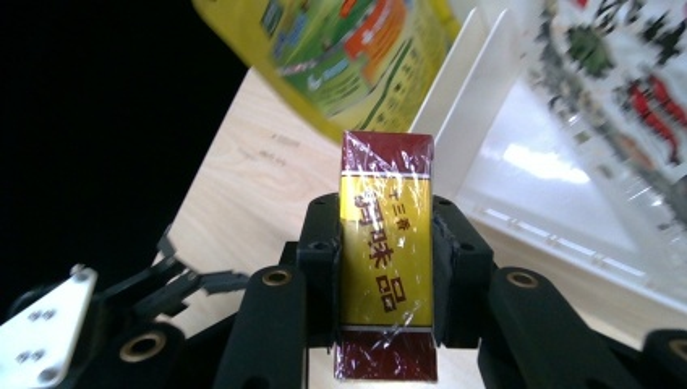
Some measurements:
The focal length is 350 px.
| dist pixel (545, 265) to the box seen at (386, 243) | 18.7 centimeters |
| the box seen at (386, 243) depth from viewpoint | 8.9 centimeters |
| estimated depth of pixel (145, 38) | 89.0 centimeters |
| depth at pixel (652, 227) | 19.0 centimeters |
